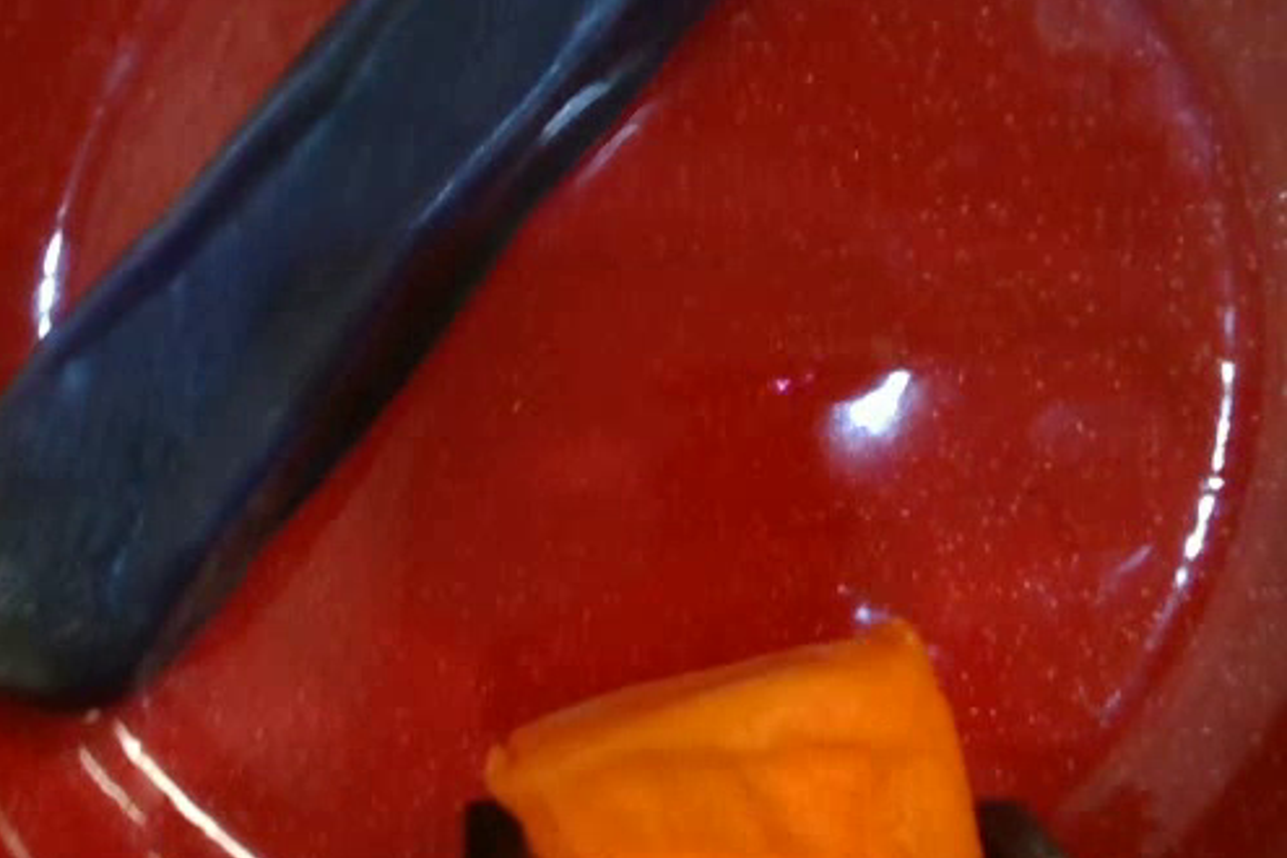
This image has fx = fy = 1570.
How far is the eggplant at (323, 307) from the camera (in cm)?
21.7
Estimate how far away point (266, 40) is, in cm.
24.0
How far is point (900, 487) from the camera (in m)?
0.237
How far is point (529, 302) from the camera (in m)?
0.241
